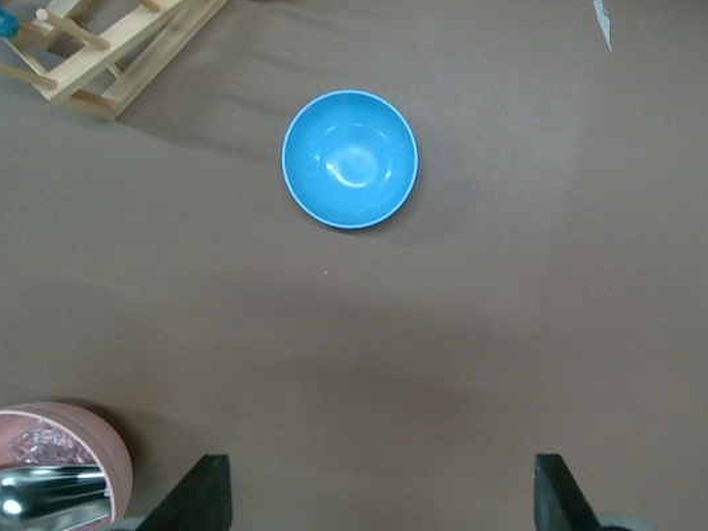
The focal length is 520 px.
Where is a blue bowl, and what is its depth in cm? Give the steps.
Pixel: (349, 145)
Opposite edges: (350, 91), (350, 228)
Apparent size = 228 - 91 = 137 px
Real size ≈ 13.4 cm
Depth = focal length · real size / apparent size = 520 · 13.4 / 137 = 50.9 cm
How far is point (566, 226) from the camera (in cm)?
56.3
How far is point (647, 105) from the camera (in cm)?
54.7
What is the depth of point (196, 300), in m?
0.579
